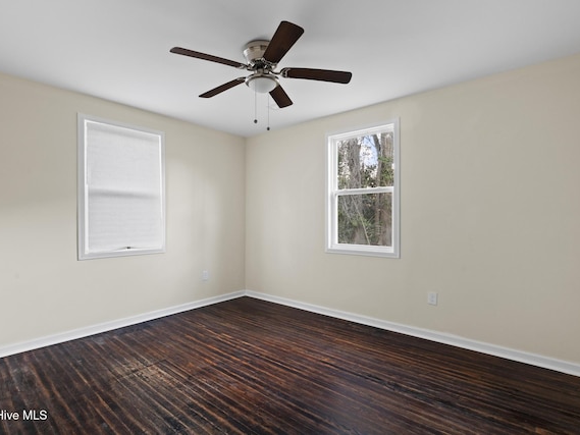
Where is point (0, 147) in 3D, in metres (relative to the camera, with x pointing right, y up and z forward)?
(-2.56, 0.62, 2.72)

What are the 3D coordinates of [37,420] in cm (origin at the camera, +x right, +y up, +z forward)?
(-154, -123, 188)

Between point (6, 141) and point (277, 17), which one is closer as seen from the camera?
point (277, 17)

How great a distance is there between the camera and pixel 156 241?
3.91 metres

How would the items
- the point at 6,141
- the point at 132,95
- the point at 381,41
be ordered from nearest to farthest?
the point at 381,41 → the point at 6,141 → the point at 132,95

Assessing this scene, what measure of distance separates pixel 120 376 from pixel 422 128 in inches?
139

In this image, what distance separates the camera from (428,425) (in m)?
1.90

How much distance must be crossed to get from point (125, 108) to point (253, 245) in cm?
252

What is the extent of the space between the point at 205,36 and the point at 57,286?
272 cm

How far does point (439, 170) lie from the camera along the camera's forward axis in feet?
10.5

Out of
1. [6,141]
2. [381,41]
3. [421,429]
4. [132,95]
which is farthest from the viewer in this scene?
[132,95]

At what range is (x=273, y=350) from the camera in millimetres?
2928

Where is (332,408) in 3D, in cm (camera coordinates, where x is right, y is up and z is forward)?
(27, -124, 207)

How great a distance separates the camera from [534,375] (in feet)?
8.26

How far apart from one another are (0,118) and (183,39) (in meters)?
1.89

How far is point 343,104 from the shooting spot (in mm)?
3605

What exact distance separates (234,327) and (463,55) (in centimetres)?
336

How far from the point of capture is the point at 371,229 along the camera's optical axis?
149 inches

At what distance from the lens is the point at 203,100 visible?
343 centimetres

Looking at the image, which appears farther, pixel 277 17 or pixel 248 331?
pixel 248 331

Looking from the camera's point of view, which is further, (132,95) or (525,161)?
(132,95)

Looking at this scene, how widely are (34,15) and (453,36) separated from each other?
279cm

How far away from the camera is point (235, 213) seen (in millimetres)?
4905
